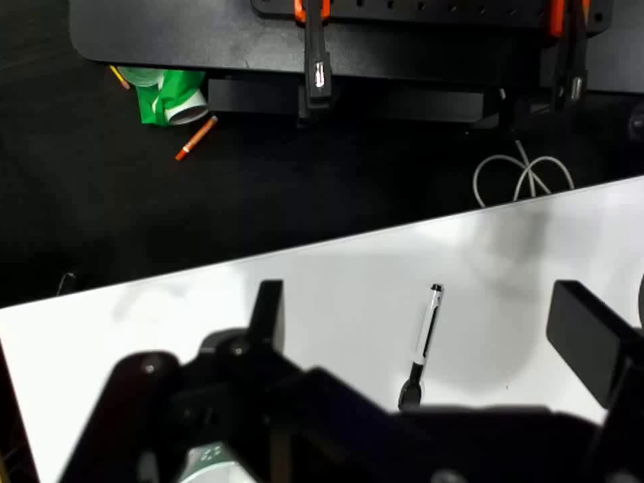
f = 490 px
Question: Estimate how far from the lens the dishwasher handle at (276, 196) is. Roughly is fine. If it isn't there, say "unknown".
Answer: unknown

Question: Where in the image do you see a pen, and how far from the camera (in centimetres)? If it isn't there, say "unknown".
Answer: (423, 345), 44 cm

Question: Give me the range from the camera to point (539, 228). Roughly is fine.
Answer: 46 cm

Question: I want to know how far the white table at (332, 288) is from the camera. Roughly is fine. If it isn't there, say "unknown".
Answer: 45 cm

